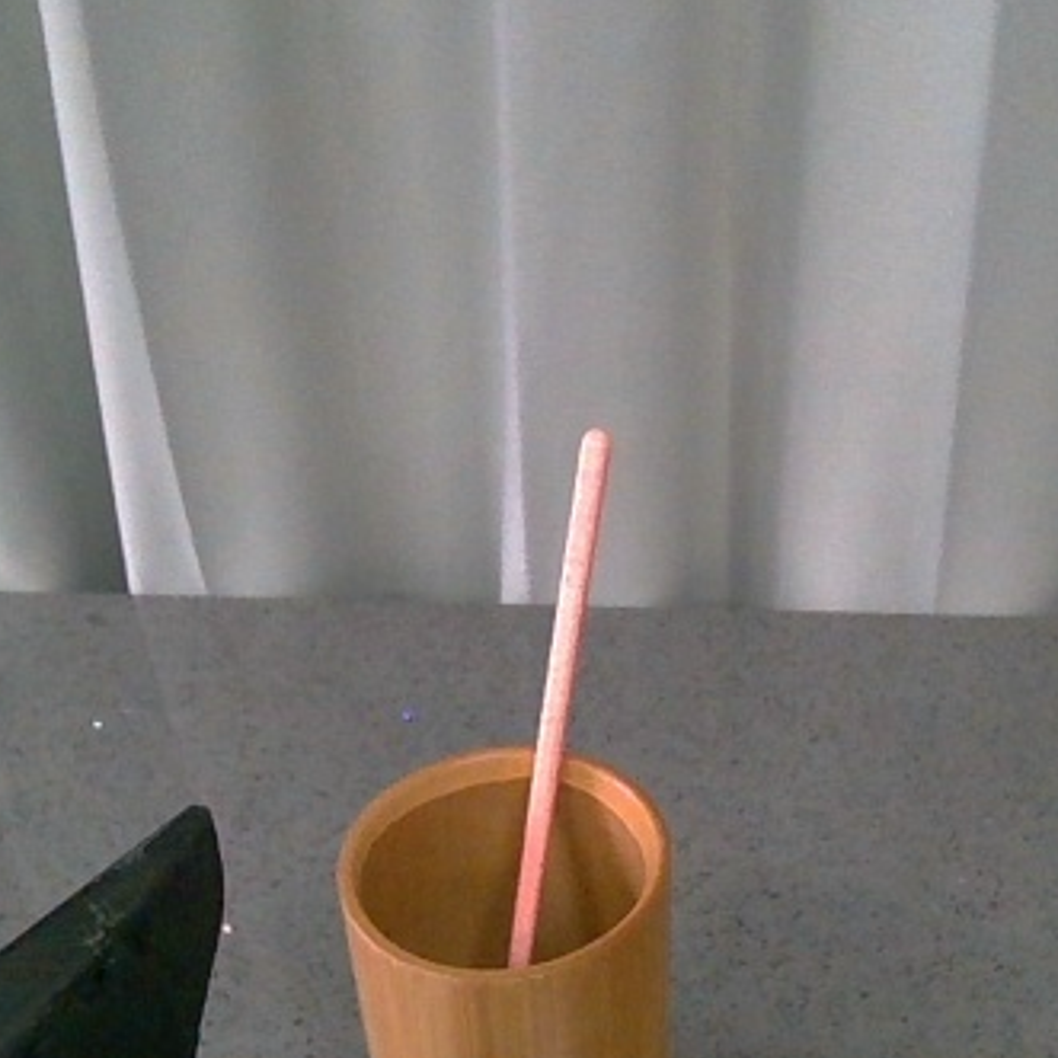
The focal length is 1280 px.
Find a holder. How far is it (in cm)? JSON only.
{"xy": [506, 1056], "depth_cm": 29.5}
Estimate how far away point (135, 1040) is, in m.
0.084
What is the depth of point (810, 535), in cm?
64.9
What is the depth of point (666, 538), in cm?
65.5
